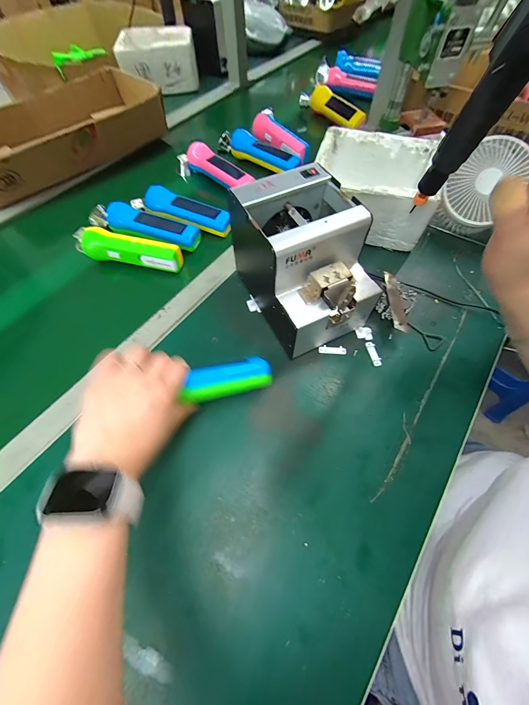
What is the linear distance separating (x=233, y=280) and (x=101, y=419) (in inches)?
11.51

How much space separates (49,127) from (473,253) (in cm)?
95.4

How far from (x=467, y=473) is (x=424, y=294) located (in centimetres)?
25.7

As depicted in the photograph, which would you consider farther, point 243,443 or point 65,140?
point 65,140

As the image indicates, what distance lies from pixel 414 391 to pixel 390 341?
0.077m

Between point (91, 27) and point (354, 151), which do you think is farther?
point (91, 27)

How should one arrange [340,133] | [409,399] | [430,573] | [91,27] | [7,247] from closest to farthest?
[430,573] → [409,399] → [340,133] → [7,247] → [91,27]

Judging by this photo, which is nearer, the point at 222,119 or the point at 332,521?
the point at 332,521

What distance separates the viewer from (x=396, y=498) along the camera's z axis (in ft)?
1.005

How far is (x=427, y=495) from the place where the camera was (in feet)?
1.003

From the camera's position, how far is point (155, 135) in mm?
649

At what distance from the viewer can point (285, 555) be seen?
0.286 metres

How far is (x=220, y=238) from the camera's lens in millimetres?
523

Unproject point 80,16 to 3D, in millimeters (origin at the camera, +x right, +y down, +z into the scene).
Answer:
(-682, -1244, 1034)

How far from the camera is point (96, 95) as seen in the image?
0.671 meters

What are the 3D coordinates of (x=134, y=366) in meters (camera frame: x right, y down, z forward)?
(-0.126, 0.013, 0.270)

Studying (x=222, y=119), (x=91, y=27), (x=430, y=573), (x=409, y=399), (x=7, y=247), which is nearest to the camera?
(x=430, y=573)

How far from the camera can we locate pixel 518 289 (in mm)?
268

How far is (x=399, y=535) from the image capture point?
28.8cm

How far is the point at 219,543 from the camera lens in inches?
11.44

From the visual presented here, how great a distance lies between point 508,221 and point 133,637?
1.592ft

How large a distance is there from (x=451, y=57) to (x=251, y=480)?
687 millimetres

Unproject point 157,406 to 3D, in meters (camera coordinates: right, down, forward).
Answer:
(-0.099, 0.050, 0.259)
